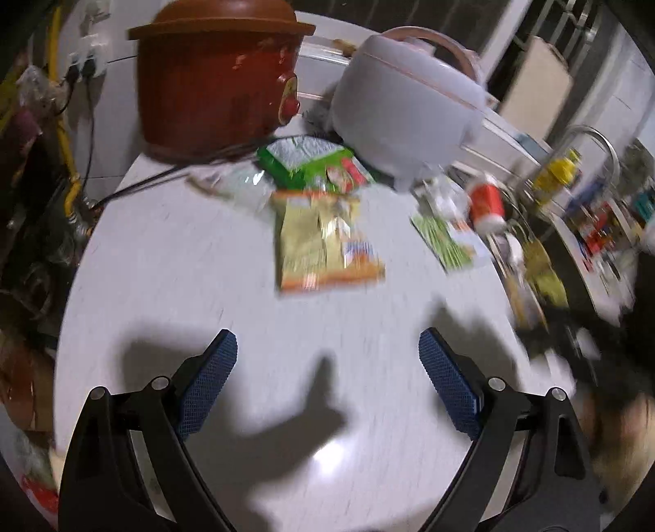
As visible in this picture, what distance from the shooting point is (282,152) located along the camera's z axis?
25.6cm

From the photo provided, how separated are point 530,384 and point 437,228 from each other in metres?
0.237

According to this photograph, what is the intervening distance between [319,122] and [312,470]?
464 mm

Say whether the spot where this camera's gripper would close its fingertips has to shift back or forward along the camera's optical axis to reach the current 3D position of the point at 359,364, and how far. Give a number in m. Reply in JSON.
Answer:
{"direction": "forward", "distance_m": 0.047}

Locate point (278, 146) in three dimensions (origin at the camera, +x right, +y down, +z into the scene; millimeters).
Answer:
(-57, -137, 259)

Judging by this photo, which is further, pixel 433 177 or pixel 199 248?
pixel 433 177

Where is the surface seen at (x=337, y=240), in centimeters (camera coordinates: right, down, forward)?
(0.7, -2.3, 21.2)

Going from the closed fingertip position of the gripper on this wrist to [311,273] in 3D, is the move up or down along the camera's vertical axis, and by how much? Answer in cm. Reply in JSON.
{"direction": "up", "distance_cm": 2.9}

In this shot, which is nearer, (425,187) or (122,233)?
(122,233)

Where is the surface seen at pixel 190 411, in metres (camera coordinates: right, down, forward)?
(-0.046, 0.048, 0.064)

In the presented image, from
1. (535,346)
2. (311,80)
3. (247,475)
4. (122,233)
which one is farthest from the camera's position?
(311,80)

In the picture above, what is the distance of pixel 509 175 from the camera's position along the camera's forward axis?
1.862ft

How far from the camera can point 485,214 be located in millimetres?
327

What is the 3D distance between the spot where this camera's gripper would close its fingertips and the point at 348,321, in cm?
6.9

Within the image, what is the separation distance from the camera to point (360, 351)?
0.184 m

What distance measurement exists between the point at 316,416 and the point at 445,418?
0.358 feet

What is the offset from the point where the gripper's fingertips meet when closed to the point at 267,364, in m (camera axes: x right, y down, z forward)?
(-0.042, 0.032, 0.029)

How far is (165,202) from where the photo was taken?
0.212m

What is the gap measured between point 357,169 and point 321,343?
0.699 ft

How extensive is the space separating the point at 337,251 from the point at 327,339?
7.3cm

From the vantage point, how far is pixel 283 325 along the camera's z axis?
0.180 meters

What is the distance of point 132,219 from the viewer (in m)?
0.189

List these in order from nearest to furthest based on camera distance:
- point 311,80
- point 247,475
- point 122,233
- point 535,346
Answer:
1. point 247,475
2. point 122,233
3. point 535,346
4. point 311,80

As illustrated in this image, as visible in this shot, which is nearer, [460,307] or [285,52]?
[285,52]

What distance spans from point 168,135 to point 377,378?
308 mm

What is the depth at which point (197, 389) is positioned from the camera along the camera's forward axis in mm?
71

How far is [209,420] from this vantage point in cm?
12.5
